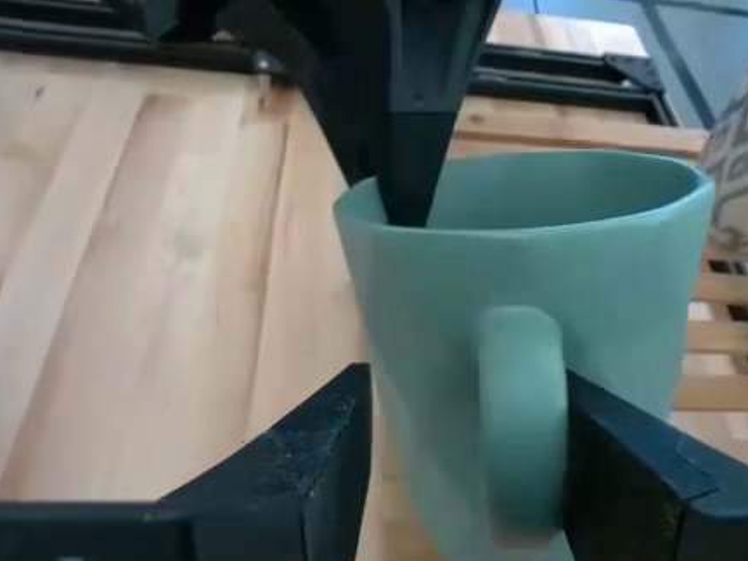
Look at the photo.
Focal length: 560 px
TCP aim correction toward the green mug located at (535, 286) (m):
0.01 right / 0.02 up
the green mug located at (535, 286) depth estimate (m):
0.10
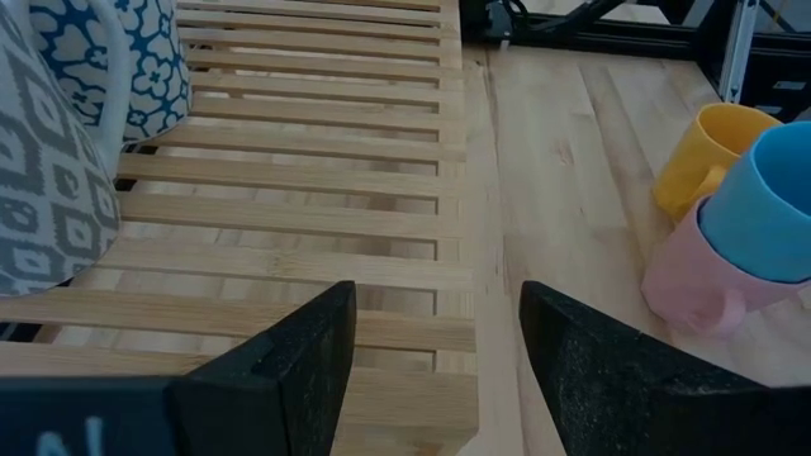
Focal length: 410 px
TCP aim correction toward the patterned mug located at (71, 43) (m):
0.14 left / 0.07 up
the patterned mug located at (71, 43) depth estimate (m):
0.16
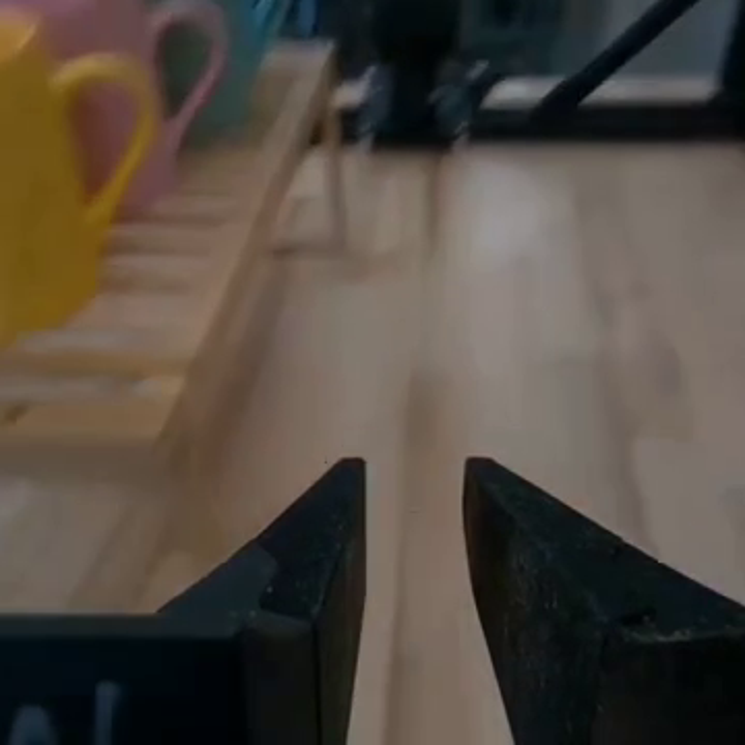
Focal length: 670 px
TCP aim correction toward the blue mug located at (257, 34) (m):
0.08 left / 0.11 up
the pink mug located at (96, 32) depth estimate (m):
0.27
